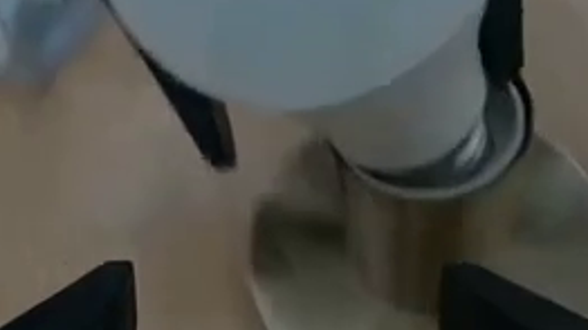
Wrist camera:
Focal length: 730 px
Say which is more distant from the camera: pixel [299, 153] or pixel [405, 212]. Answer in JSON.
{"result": "pixel [299, 153]"}
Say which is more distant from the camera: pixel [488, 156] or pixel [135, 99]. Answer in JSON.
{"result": "pixel [135, 99]"}
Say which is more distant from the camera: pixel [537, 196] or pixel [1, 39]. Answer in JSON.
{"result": "pixel [1, 39]"}
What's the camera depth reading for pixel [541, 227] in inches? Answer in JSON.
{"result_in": 8.5}
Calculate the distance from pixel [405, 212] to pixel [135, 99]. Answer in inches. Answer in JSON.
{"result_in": 5.0}
